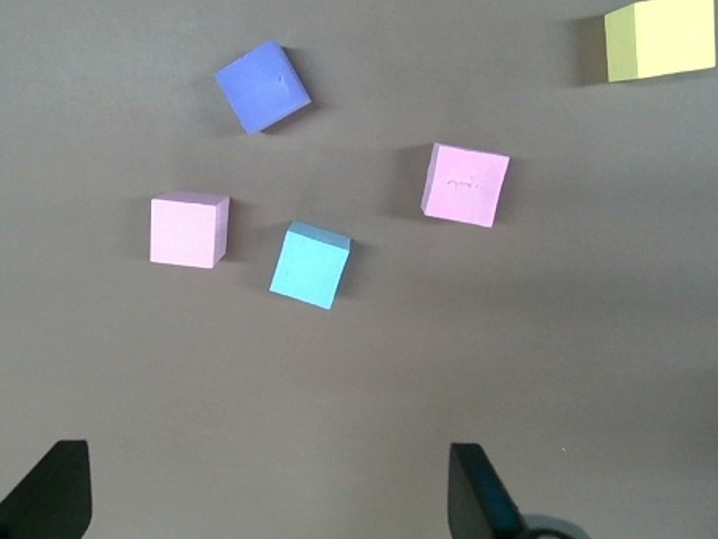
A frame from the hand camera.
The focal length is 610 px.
Q1. If the arm adds an item to the right end of the row formed by the small pink matte foam cube located at (465, 178) and the purple block located at (262, 87), which one does it go next to, the purple block located at (262, 87) or the small pink matte foam cube located at (465, 178)?
A1. The small pink matte foam cube.

Q2. With the photo rotated by two full turns, is the small pink matte foam cube located at (465, 178) to the right or left of the purple block located at (262, 87)?
A2. Right.

Q3. If the goal is to get the yellow cube located at (657, 37) farther from the photo's vertical midline, should I tap its right or left side?
A3. Left.

